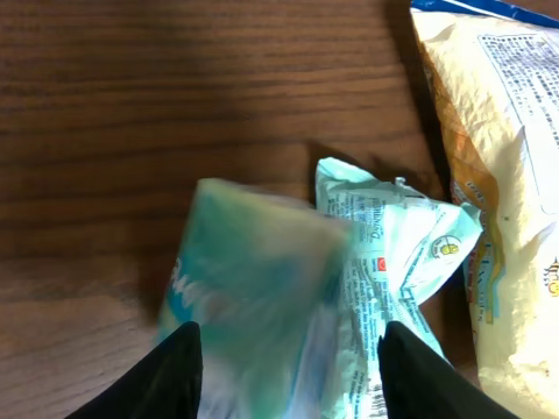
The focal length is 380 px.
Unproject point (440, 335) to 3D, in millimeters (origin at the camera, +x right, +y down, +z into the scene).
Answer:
(85, 67, 196)

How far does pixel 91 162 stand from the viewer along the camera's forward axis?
145mm

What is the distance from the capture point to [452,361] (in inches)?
7.80

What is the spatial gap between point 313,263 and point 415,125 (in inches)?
4.76

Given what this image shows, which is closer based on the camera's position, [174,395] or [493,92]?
[174,395]

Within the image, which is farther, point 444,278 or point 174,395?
point 444,278

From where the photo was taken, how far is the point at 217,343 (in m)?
0.12

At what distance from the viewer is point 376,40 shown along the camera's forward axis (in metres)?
0.19

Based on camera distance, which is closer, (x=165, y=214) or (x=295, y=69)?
(x=165, y=214)

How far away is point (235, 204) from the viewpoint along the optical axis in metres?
0.12

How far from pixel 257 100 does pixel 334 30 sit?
0.06m

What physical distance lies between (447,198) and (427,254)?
0.211 ft

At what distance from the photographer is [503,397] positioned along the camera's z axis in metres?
0.15

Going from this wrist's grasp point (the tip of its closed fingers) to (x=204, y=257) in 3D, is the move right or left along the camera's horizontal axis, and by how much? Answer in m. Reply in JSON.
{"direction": "left", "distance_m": 0.026}

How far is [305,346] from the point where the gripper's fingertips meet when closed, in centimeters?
1.8

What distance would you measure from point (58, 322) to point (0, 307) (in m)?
0.02

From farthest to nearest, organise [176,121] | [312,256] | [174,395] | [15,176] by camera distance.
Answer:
[176,121], [15,176], [312,256], [174,395]

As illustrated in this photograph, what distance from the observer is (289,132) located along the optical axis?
17.4 centimetres

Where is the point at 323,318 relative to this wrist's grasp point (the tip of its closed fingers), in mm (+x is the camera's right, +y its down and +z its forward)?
(12, -1, 17)

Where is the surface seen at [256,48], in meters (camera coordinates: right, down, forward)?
(-0.010, -0.073, 0.170)

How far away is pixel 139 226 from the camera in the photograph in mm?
149

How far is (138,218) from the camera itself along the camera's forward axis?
5.86 inches

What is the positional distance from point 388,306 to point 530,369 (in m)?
0.07

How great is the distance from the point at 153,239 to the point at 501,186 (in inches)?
5.54

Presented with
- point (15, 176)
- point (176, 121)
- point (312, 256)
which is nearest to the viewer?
point (312, 256)

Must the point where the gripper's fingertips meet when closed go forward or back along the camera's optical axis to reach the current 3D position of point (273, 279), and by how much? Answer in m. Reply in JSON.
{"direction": "forward", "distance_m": 0.022}

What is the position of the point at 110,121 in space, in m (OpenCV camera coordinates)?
(-0.066, -0.034, 0.148)
